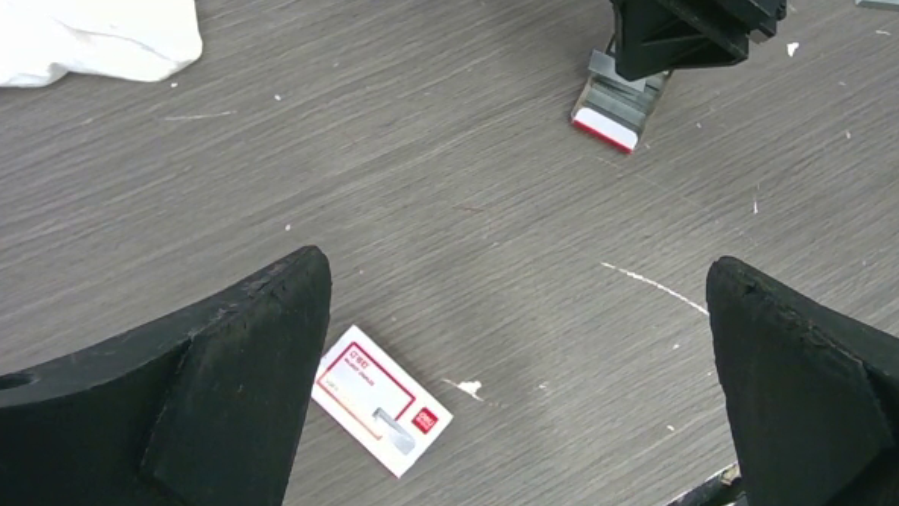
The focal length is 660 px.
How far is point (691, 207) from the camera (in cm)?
37.4
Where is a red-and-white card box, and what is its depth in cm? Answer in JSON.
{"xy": [380, 400], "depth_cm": 32.0}
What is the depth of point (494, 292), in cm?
35.1
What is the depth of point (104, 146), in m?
0.343
